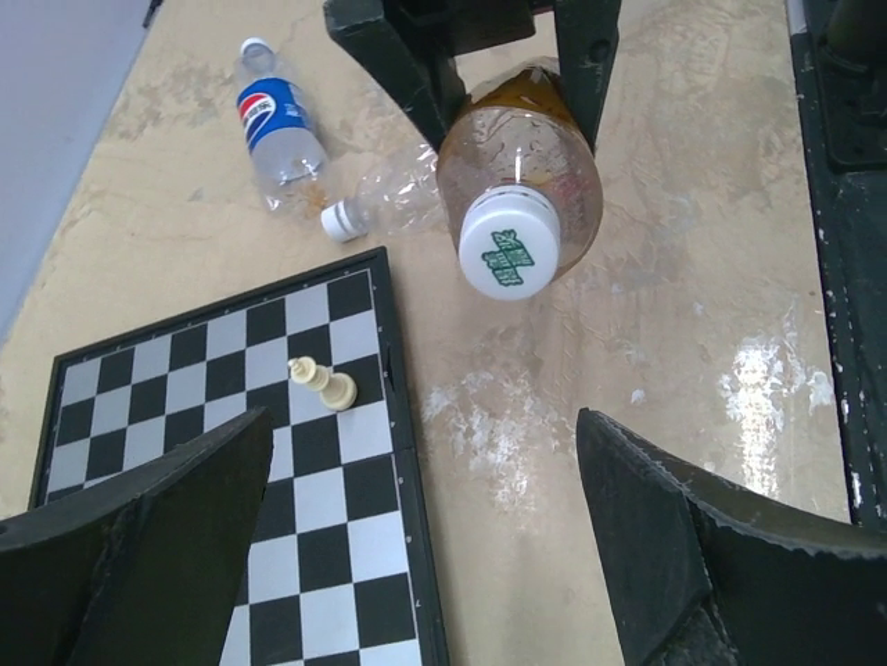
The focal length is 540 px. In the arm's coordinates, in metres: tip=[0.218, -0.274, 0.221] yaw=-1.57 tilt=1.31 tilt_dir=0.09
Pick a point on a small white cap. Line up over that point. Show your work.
Small white cap: pixel (340, 228)
Going straight down, the gripper lands at: (546, 520)
Error right in the picture ≈ -0.139 m
Error up in the picture ≈ 0.223 m
Picture right, in the arm's axes = (cos(yaw), sin(yaw)) = (cos(-1.57), sin(-1.57)) = (0.001, -1.000)
Picture up, in the arm's axes = (-sin(yaw), cos(yaw)) = (1.000, 0.001)
Move = error right * picture right + error up * picture up = -0.139 * (0.001, -1.000) + 0.223 * (1.000, 0.001) = (0.223, 0.139) m
Target = tip + move = (0.218, -0.274) + (0.223, 0.139) = (0.441, -0.135) m
Distance to move = sqrt(0.223^2 + 0.139^2) = 0.263 m
Lined up before the move (within 0.02 m)? 0.263 >= 0.02, so no
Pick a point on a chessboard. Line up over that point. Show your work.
Chessboard: pixel (340, 586)
Going straight down, the gripper lands at: (546, 520)
Error right in the picture ≈ -0.122 m
Error up in the picture ≈ -0.035 m
Picture right, in the arm's axes = (cos(yaw), sin(yaw)) = (cos(-1.57), sin(-1.57)) = (0.001, -1.000)
Picture up, in the arm's axes = (-sin(yaw), cos(yaw)) = (1.000, 0.001)
Move = error right * picture right + error up * picture up = -0.122 * (0.001, -1.000) + (-0.035) * (1.000, 0.001) = (-0.035, 0.122) m
Target = tip + move = (0.218, -0.274) + (-0.035, 0.122) = (0.183, -0.152) m
Distance to move = sqrt((-0.035)^2 + 0.122^2) = 0.127 m
Lined up before the move (within 0.02 m)? 0.127 >= 0.02, so no
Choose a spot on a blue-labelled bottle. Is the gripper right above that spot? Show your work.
Blue-labelled bottle: pixel (287, 153)
Going straight down, the gripper lands at: (546, 520)
Error right in the picture ≈ -0.184 m
Error up in the picture ≈ 0.296 m
Picture right, in the arm's axes = (cos(yaw), sin(yaw)) = (cos(-1.57), sin(-1.57)) = (0.001, -1.000)
Picture up, in the arm's axes = (-sin(yaw), cos(yaw)) = (1.000, 0.001)
Move = error right * picture right + error up * picture up = -0.184 * (0.001, -1.000) + 0.296 * (1.000, 0.001) = (0.296, 0.184) m
Target = tip + move = (0.218, -0.274) + (0.296, 0.184) = (0.514, -0.090) m
Distance to move = sqrt(0.296^2 + 0.184^2) = 0.349 m
Lined up (within 0.02 m)? 0.349 >= 0.02, so no
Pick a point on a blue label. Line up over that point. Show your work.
Blue label: pixel (269, 107)
Going straight down, the gripper lands at: (546, 520)
Error right in the picture ≈ -0.199 m
Error up in the picture ≈ 0.339 m
Picture right, in the arm's axes = (cos(yaw), sin(yaw)) = (cos(-1.57), sin(-1.57)) = (0.001, -1.000)
Picture up, in the arm's axes = (-sin(yaw), cos(yaw)) = (1.000, 0.001)
Move = error right * picture right + error up * picture up = -0.199 * (0.001, -1.000) + 0.339 * (1.000, 0.001) = (0.339, 0.199) m
Target = tip + move = (0.218, -0.274) + (0.339, 0.199) = (0.557, -0.075) m
Distance to move = sqrt(0.339^2 + 0.199^2) = 0.393 m
Lined up before the move (within 0.02 m)? 0.393 >= 0.02, so no
